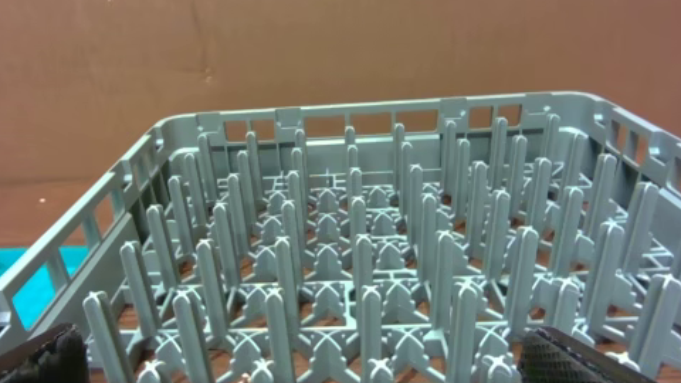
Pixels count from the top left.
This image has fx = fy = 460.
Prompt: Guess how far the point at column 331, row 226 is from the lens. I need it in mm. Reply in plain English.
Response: The depth is 451 mm.

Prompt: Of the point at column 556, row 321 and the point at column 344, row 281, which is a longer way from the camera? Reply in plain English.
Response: That would be the point at column 344, row 281.

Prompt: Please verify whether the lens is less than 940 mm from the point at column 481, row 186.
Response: yes

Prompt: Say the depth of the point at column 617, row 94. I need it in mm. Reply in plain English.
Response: Looks like 602 mm.

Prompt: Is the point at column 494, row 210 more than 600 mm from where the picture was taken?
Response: no

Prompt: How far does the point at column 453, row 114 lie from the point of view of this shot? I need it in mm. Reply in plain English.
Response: Approximately 536 mm.

